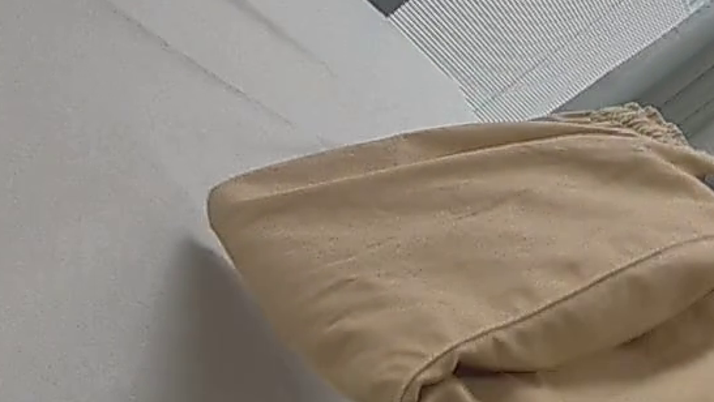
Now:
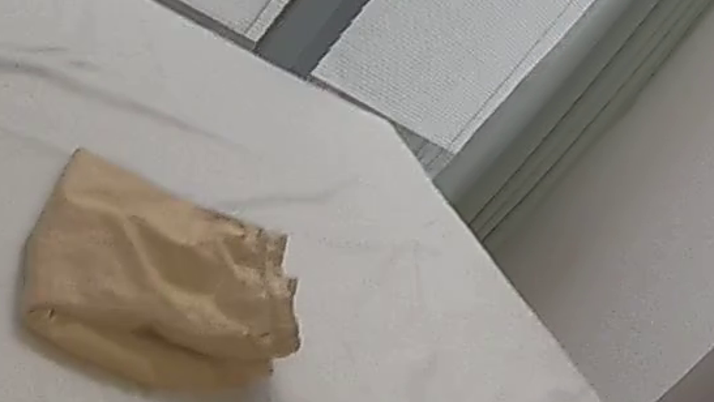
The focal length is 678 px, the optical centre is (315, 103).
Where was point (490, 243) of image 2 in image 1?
hidden
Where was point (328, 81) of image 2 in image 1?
[406, 27]
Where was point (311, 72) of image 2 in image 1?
[391, 13]
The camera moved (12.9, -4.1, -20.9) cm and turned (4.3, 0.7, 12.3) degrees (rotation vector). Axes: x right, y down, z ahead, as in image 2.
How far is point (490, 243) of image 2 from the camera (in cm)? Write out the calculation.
Same point in image 1: hidden, so can't triangulate
Depth: about 220.6 cm
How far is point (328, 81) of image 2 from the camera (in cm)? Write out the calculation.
Same point in image 1: (406, 27)
Lens distortion: small
Without the rotation = (406, 27) rotated by (-4.3, -0.7, -12.3) degrees = (384, 61)
Shift in x = 384 - 328 = 56 px
Pixels from centre = 384 - 315 = 69 px
Depth = (focal length * move right - pixels from centre * move ahead) / shift = (678 * 12.9 - 69 * (-20.9)) / 56 = (8746.2 - (-1442.1)) / 56 = 10188.3 / 56 = 181.9 cm
